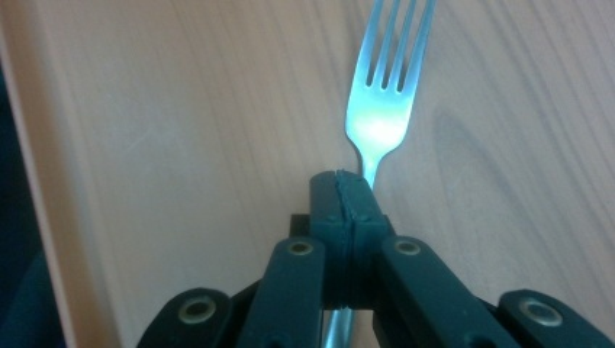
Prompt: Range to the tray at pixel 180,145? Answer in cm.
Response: Roughly 12 cm from the viewpoint.

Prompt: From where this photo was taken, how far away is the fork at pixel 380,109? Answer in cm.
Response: Estimated at 12 cm.

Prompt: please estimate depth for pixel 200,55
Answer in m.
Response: Around 0.13 m.

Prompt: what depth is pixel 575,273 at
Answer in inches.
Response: Estimated at 4 in.

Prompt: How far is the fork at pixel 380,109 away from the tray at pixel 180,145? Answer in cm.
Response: 8 cm or so.

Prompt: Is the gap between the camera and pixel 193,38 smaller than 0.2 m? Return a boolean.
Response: True

